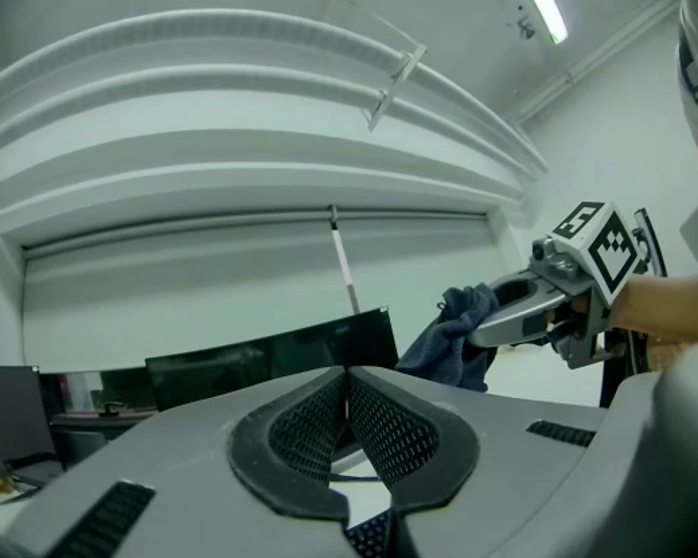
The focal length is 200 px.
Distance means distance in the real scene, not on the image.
Measure the straight-line distance from pixel (427,167) to pixel (269,354). A rough figure will do. Use a full sentence. The direct distance between pixel (427,167) and pixel (269,354) works out to 1414 mm.
Tell me: pixel (164,194) or pixel (427,167), which is nearer the camera? Use a full sentence. Weighing pixel (164,194) against pixel (427,167) for camera distance, the nearer is pixel (164,194).
Estimate the camera's range to pixel (269,354). A rough figure will do. Tell me briefly. The camera's distance to pixel (269,354) comes out to 428 mm.
Can you tell how far pixel (257,362) is from the camera? A rough figure will do. Tell me briefly. Pixel (257,362) lies at roughly 412 mm from the camera.
Depth of pixel (322,272) from the viewer? A rough figure will do. Tell me briefly. In camera coordinates, pixel (322,272) has a depth of 1002 mm.
